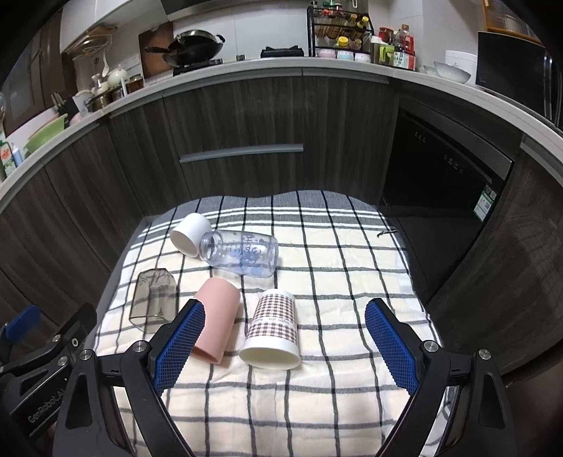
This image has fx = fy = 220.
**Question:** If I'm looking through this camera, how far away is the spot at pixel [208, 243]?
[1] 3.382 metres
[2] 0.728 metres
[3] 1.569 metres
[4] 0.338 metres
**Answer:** 4

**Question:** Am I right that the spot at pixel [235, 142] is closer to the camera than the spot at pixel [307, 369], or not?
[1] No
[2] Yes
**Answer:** 1

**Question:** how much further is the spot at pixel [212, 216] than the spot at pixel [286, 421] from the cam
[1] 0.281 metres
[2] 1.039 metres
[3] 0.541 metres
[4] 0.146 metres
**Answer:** 1

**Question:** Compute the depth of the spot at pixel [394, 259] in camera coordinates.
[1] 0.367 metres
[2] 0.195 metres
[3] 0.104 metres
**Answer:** 1

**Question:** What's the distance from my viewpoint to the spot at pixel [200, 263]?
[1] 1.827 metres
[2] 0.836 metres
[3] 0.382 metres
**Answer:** 3

